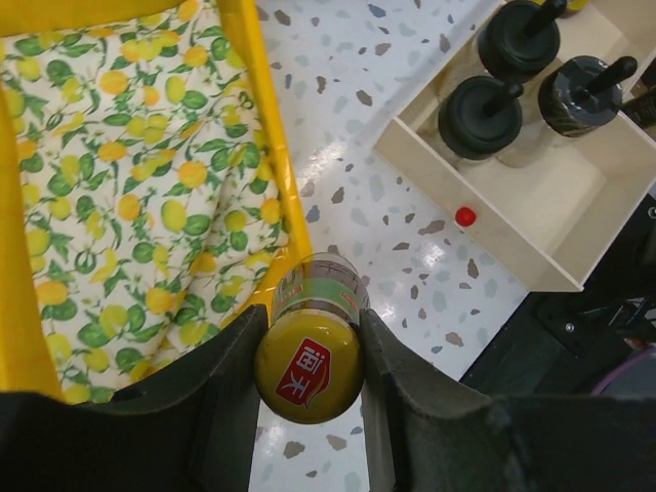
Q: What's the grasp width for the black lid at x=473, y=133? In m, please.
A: 0.065
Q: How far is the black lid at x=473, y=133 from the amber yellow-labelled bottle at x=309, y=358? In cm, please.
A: 25.5
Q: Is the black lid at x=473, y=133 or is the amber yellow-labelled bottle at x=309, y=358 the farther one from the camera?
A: black lid
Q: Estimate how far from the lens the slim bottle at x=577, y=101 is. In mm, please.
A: 321
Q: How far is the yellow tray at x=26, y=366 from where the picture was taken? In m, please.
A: 0.296
